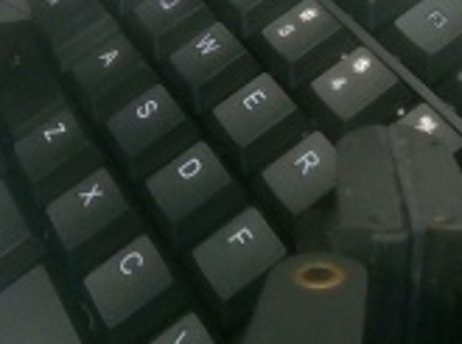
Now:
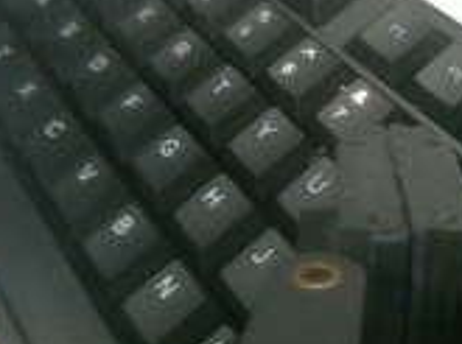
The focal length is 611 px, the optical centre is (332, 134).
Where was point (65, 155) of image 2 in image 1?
[147, 308]
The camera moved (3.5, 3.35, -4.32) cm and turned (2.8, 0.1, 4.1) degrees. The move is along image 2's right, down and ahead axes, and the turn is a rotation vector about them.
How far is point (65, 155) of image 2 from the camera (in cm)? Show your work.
Match in image 1: (147, 308)
Lens distortion: small
Corrected for the turn = (147, 308) rotated by (-2.8, -0.1, -4.1) degrees = (157, 354)
Disparity in y = 354 - 155 = 199 px
Pixels from centre = 354 - 134 = 220 px
Depth = (focal length × move down - pixels from centre × move ahead) / disparity = (611 × 3.35 - 220 × (-4.32)) / 199 = (2046.85 - (-950.4)) / 199 = 2997.25 / 199 = 15.1 cm
